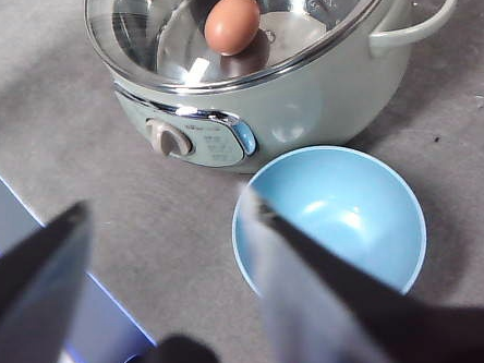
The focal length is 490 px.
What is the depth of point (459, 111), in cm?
38.7
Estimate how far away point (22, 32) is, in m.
0.653
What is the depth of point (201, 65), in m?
0.449
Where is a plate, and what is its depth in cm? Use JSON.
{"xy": [328, 219], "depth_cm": 36.8}
